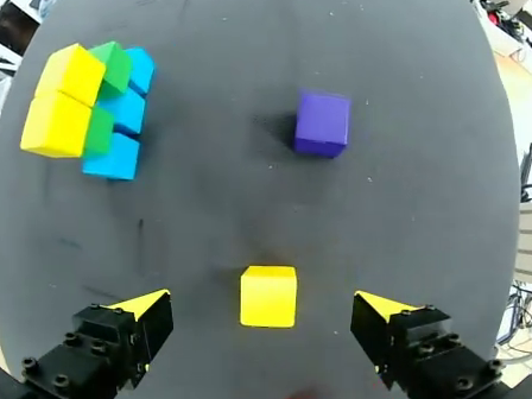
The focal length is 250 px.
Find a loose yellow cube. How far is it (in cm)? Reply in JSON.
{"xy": [267, 296], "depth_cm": 12.7}
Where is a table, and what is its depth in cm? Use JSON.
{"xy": [227, 211], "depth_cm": 16.4}
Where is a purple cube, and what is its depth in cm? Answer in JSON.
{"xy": [321, 124], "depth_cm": 13.2}
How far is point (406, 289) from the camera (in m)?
0.148
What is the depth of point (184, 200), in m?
0.167
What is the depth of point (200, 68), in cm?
17.4
